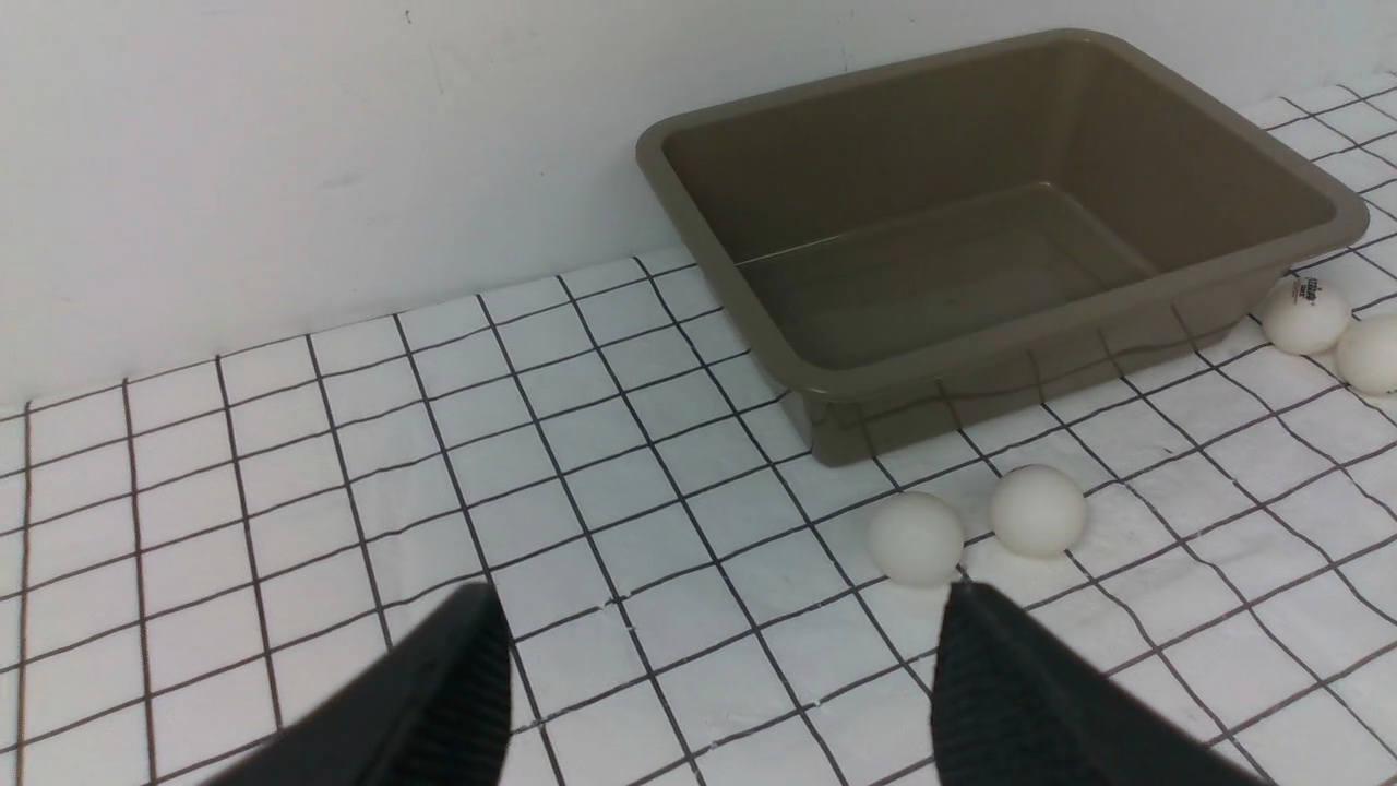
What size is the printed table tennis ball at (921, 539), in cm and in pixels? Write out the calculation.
Physical size ≈ 4.0 cm
Opposite edges: (868, 539), (963, 539)
Size in pixels = 963 − 868 = 95 px
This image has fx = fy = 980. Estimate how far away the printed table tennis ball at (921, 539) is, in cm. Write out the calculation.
Distance = focal length × physical size ÷ size in pixels = 980 × 4.0 ÷ 95 = 41.3 cm
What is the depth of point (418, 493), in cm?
47.0
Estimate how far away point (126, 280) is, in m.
0.488
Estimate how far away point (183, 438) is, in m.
0.497
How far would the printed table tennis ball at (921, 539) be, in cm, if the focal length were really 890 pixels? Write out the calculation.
Distance = focal length × physical size ÷ size in pixels = 890 × 4.0 ÷ 95 = 37.5 cm
